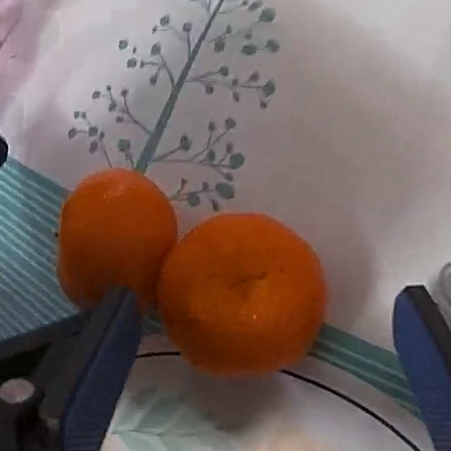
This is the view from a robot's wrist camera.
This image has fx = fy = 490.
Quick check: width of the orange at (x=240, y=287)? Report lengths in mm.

44

